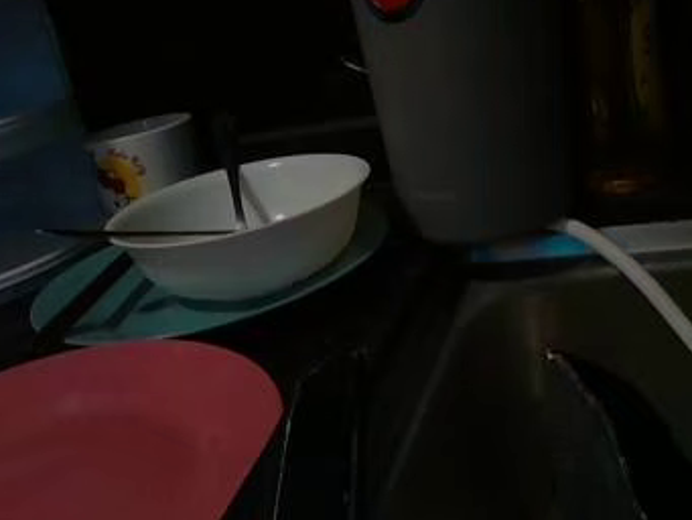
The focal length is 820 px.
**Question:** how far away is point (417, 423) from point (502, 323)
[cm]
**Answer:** approximately 11.8 cm

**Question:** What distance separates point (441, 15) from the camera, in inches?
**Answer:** approximately 17.4 in

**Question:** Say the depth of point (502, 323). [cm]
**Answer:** approximately 48.4 cm

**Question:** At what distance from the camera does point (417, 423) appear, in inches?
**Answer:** approximately 15.3 in

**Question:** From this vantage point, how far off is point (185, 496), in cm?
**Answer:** approximately 30.1 cm

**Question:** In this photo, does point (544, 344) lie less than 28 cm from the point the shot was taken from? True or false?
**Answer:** false

